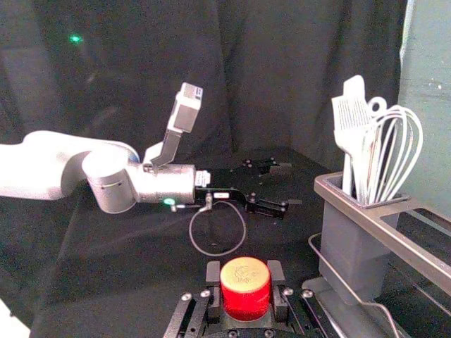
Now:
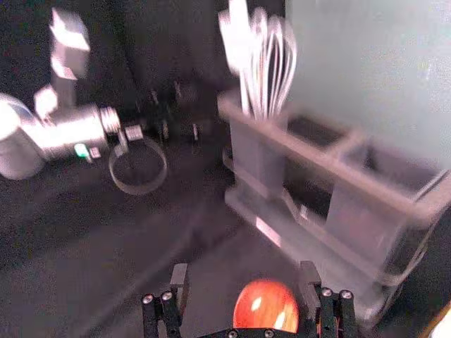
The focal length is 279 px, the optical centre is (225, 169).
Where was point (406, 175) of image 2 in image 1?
out of view
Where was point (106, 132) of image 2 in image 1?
[195, 186]
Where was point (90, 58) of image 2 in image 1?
[201, 122]
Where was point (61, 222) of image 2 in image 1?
[131, 262]
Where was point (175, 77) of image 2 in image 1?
[271, 153]
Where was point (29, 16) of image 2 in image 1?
[165, 85]
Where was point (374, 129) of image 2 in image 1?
out of view
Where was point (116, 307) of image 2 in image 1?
out of view
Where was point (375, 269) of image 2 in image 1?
out of view
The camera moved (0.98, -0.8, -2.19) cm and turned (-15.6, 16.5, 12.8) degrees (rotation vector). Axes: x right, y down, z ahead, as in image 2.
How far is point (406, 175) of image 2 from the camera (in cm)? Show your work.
Same point in image 1: out of view, so can't triangulate
Depth ≈ 22.2 cm
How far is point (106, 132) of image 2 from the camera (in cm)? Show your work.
Same point in image 1: (195, 186)
Lens distortion: small
With the camera's turn undone = (195, 186) rotated by (15.6, -16.5, -12.8) degrees = (104, 124)
Shift in y = 124 − 132 = -8 px, too small to triangulate
Depth ≈ 38.0 cm
